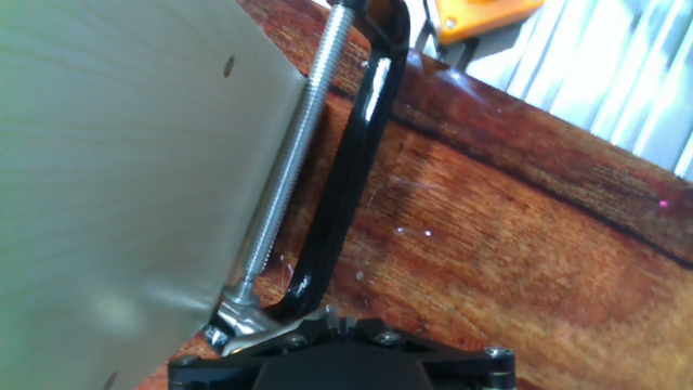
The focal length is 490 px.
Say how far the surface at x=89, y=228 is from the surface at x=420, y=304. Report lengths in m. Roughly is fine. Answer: 0.34 m
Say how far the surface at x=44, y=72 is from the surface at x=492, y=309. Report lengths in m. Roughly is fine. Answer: 0.40 m
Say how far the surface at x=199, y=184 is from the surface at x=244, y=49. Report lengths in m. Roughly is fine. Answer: 0.06 m
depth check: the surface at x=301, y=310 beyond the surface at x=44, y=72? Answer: yes
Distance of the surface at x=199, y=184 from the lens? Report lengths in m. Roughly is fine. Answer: 0.20 m
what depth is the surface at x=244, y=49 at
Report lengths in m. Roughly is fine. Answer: 0.19 m
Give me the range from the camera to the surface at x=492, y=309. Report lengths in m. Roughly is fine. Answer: 0.43 m
